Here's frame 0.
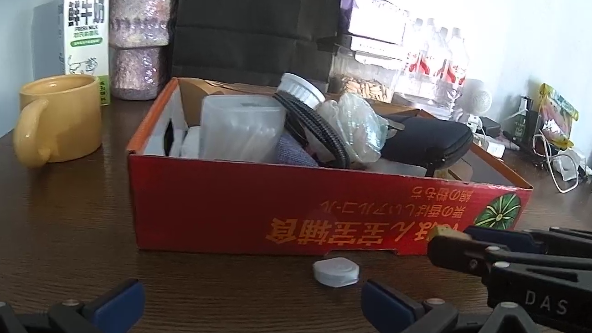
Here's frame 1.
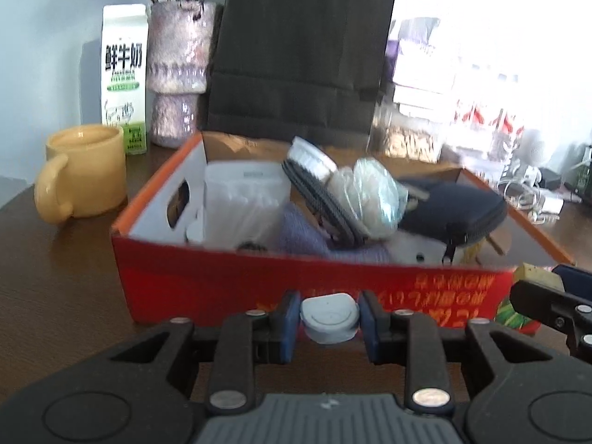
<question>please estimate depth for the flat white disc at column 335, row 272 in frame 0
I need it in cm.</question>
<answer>20.6 cm</answer>
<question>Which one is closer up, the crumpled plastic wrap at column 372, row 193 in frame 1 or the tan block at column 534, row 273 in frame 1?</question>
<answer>the tan block</answer>
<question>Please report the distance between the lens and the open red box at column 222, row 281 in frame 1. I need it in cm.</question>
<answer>18.7 cm</answer>
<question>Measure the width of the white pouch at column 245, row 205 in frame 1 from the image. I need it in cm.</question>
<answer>5.9 cm</answer>
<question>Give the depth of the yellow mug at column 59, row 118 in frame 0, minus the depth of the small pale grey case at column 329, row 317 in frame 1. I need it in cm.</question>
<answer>17.1 cm</answer>
